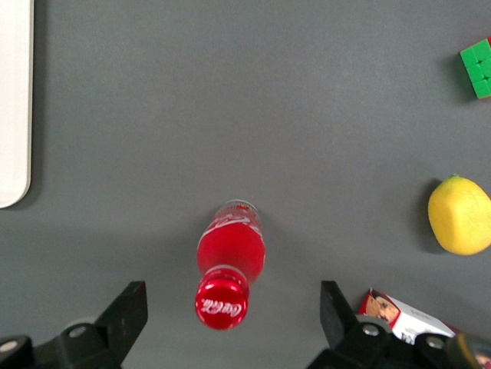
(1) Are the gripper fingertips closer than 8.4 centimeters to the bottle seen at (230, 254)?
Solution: yes
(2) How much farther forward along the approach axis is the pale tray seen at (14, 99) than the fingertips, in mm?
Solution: 167 millimeters
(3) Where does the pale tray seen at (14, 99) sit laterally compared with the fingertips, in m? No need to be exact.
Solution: left by 0.24 meters
